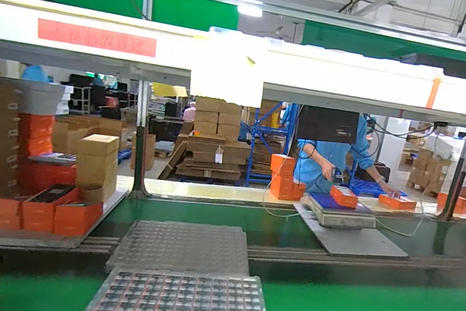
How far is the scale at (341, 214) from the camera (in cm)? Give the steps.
Edge pixels: (305, 205), (373, 212)
Physical size ≈ 38.1 cm
Size in the image = sqrt((373 - 305)^2 + (212 - 205)^2) = 68 px
Focal length ≈ 250 px
Distance = focal length * physical size / size in the image = 250 * 38.1 / 68 = 140.1 cm
